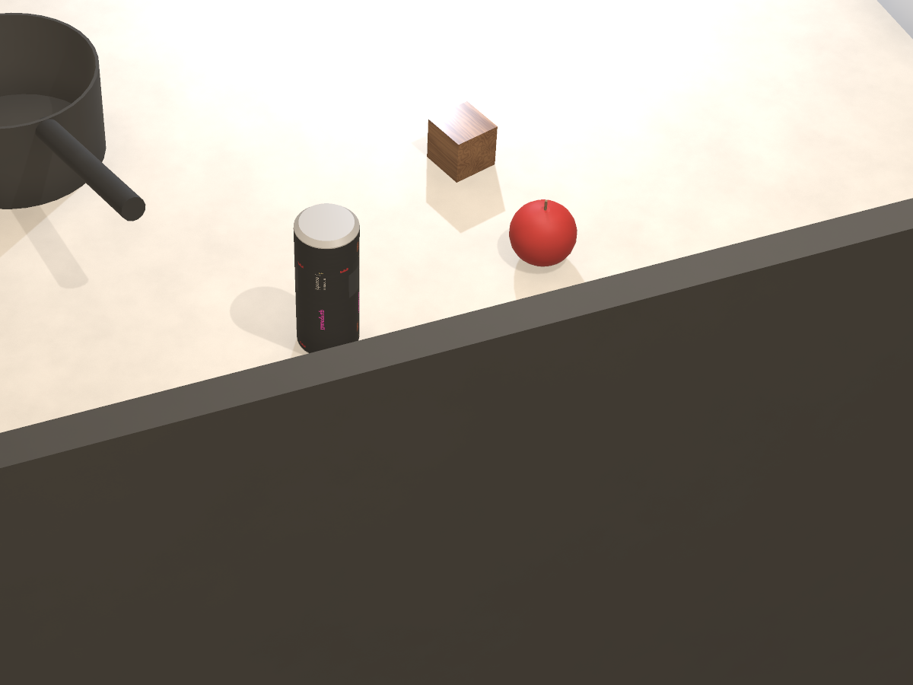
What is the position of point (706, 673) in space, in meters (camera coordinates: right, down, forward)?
(0.156, 0.207, 1.181)

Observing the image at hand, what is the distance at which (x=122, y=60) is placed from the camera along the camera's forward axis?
1868mm

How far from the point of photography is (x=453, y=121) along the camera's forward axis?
5.742 ft

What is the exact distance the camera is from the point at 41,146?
166.9 centimetres

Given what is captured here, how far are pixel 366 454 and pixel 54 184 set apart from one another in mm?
888

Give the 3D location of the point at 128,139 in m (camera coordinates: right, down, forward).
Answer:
(-0.309, -0.191, 1.784)

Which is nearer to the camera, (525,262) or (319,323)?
(319,323)

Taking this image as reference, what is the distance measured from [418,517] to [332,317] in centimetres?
61.9

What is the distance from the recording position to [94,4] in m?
1.932

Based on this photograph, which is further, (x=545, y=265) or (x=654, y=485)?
(x=545, y=265)

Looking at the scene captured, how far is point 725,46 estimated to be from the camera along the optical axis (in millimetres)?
1923

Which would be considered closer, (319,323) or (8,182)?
(319,323)

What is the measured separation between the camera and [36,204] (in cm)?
171.3

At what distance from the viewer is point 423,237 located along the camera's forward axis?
1.706m

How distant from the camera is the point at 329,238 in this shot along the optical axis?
1502 millimetres

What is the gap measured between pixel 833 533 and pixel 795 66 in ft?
2.896

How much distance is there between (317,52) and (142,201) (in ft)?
1.319
